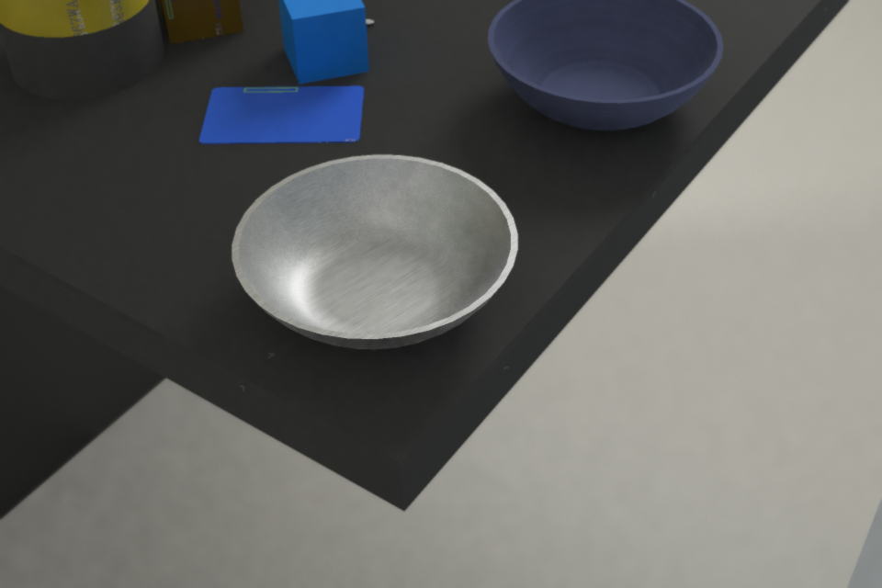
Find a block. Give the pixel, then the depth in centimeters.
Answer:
[324,38], 66.2 centimeters

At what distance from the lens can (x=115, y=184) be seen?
60.9 cm

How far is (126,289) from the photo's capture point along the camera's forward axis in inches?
21.63

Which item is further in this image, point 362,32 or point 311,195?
point 362,32

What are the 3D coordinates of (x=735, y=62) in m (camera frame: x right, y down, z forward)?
(0.171, -0.134, 0.687)

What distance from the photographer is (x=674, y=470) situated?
1617 millimetres

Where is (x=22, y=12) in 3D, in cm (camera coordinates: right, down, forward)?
(-22.4, -15.0, 63.3)

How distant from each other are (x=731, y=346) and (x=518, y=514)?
456 millimetres

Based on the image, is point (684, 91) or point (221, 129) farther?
point (221, 129)

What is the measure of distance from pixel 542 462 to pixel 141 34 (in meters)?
1.080

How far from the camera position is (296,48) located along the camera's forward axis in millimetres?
661

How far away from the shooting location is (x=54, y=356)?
1538 mm

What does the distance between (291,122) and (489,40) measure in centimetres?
11.6

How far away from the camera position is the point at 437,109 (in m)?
0.655

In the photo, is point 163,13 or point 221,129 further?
point 163,13

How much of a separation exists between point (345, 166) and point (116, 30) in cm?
17.9

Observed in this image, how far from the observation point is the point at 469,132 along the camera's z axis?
63.9 cm

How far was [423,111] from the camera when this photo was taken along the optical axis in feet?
2.146
